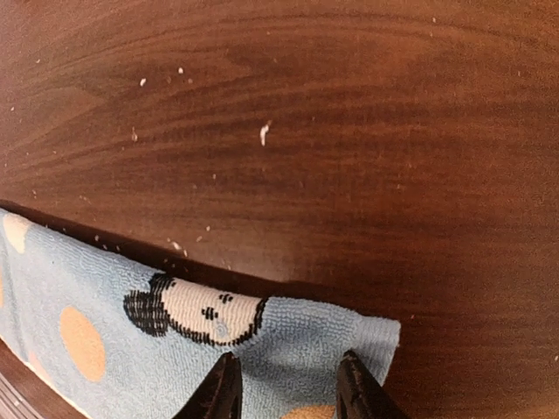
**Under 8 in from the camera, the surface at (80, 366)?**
Yes

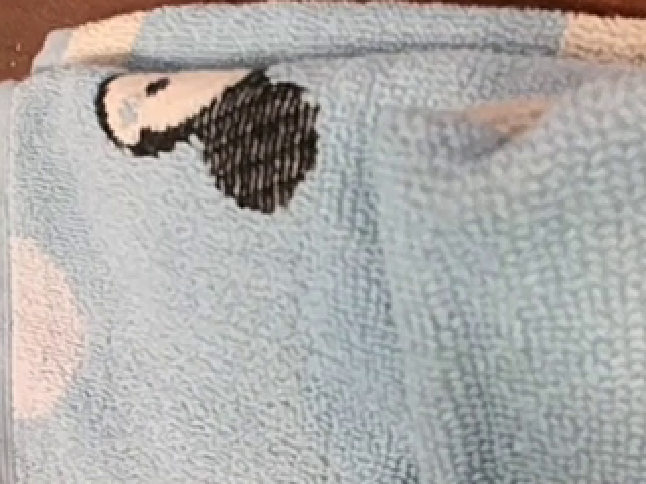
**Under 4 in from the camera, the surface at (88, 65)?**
No

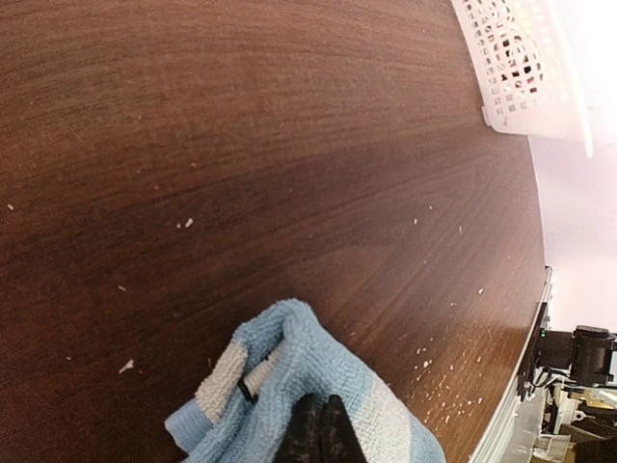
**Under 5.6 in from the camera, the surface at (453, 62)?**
No

